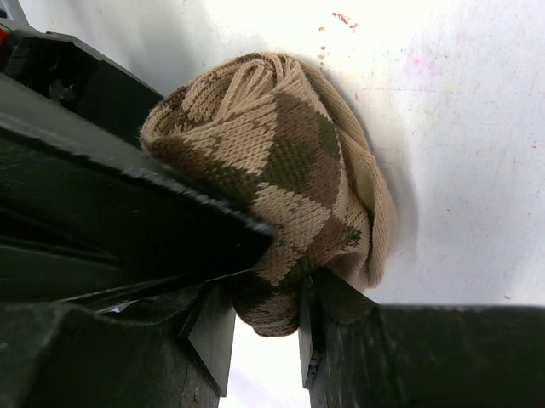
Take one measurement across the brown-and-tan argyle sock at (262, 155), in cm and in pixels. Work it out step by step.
Actual span ≈ 6.7 cm
Edges: (212, 68), (325, 266)
Apparent span = √((325 - 212)² + (266 - 68)²) = 228 px
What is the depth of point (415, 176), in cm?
11.1
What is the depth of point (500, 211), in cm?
10.0
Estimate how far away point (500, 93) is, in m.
0.085
